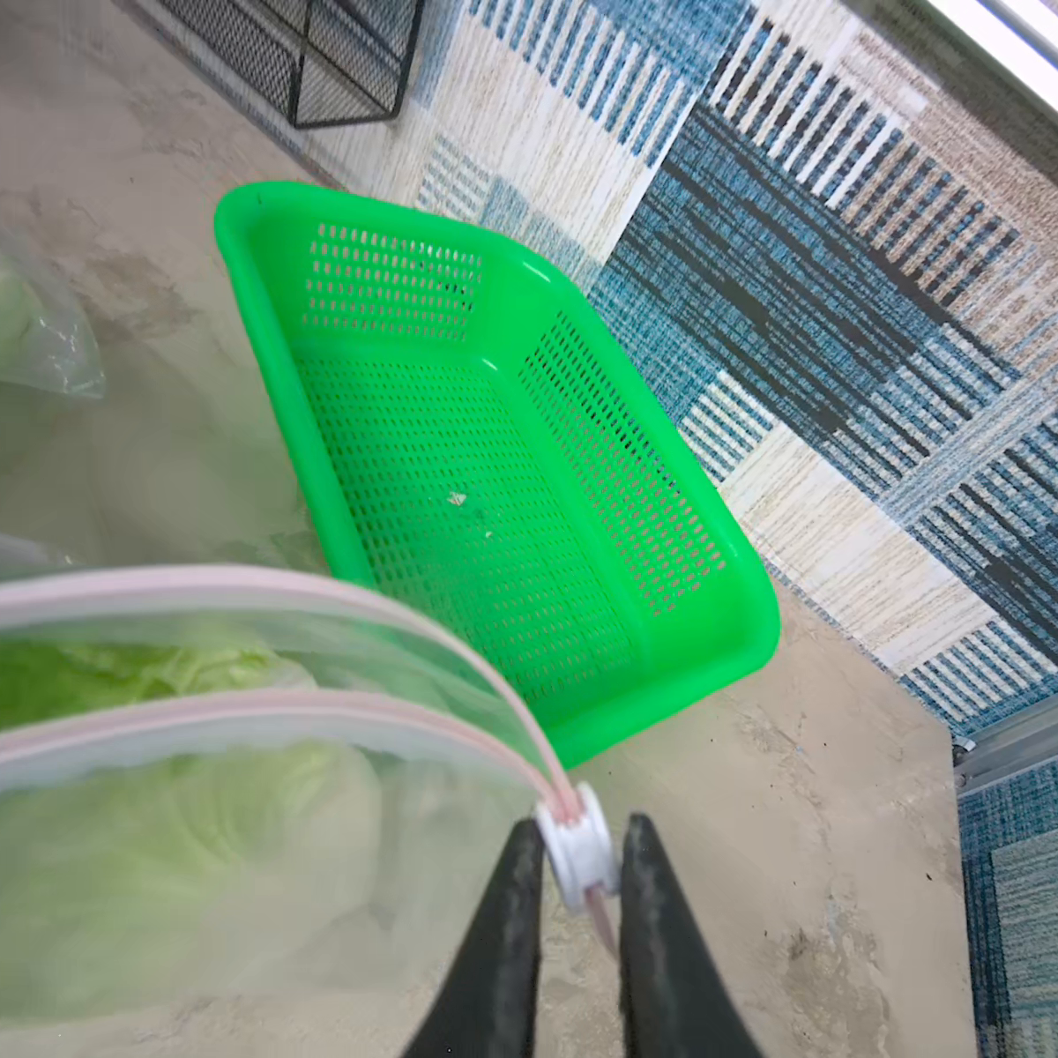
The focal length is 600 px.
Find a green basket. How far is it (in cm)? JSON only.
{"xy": [514, 497], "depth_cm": 46.6}
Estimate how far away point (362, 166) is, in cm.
61.2
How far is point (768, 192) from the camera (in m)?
0.476
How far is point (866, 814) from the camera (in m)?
0.463
